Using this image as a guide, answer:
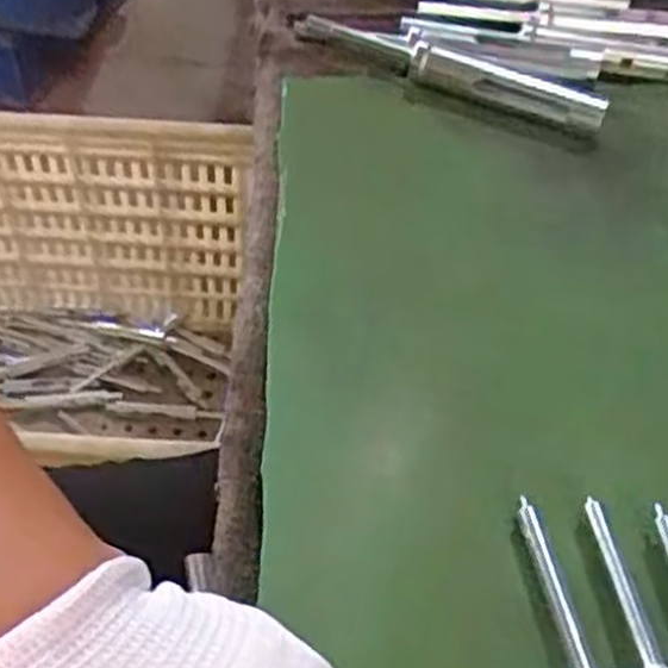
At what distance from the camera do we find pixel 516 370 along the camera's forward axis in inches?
14.28

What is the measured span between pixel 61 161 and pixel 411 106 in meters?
0.536

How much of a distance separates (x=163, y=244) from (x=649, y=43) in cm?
60.6

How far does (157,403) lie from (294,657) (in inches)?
31.65

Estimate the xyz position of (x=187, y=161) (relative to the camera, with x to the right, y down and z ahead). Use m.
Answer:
(-0.140, -0.160, 0.880)

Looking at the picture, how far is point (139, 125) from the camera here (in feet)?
2.780

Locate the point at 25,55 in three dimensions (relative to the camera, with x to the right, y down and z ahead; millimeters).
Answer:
(-424, -378, 1275)

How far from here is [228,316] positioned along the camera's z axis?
3.489 feet

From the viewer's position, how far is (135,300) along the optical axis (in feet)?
3.416

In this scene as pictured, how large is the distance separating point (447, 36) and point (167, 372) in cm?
63.4

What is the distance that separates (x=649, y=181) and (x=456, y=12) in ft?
0.412

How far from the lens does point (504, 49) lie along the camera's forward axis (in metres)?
0.444

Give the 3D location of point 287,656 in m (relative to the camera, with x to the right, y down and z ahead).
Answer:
(-0.011, 0.076, 0.214)

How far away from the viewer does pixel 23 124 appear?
2.762ft

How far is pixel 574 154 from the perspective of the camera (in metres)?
0.427

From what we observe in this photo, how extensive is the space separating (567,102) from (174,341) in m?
0.651

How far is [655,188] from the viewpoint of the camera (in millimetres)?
415

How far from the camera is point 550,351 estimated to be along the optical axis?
36.8 cm
